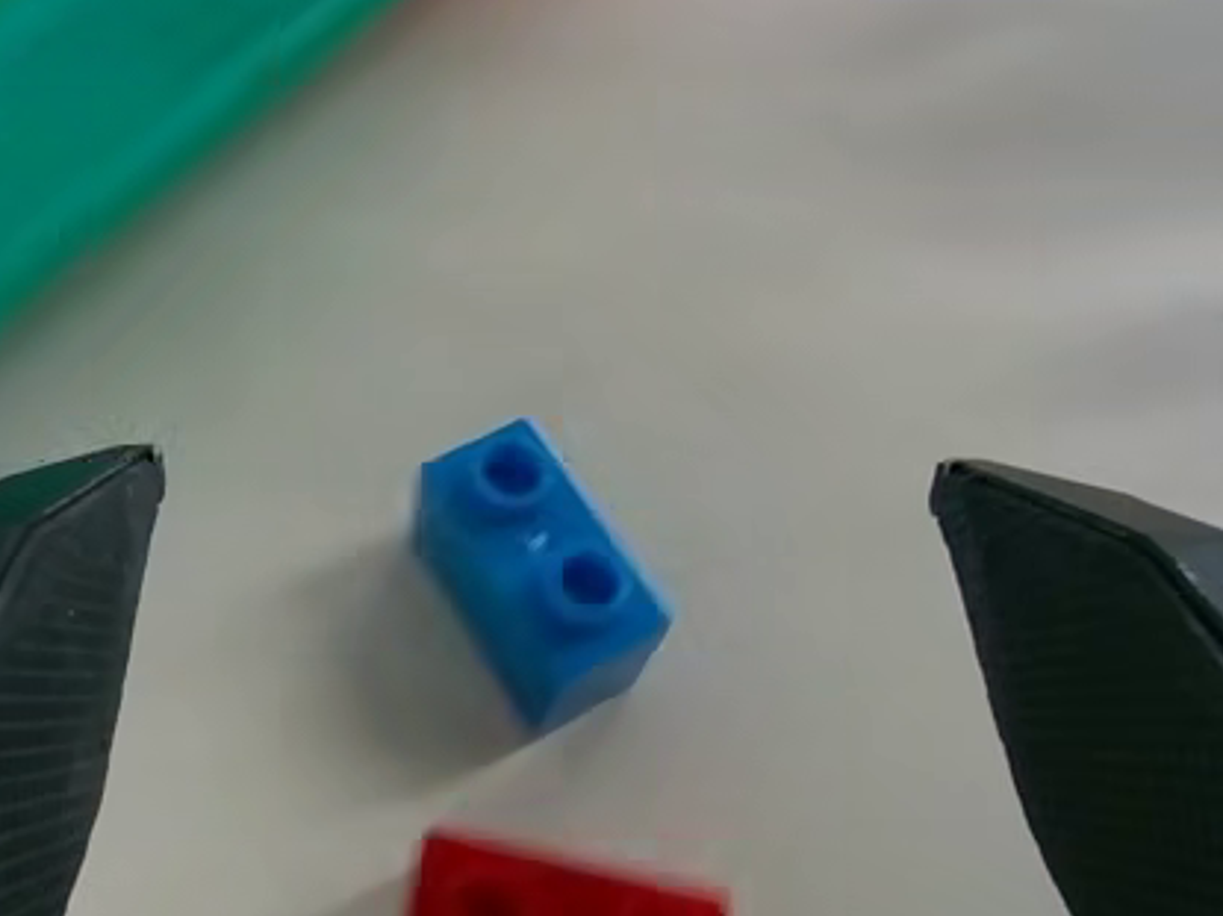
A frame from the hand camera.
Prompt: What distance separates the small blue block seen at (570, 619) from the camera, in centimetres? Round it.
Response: 14 cm

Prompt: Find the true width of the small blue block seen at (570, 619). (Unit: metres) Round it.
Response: 0.02 m

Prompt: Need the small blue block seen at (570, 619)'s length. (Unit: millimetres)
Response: 36 mm

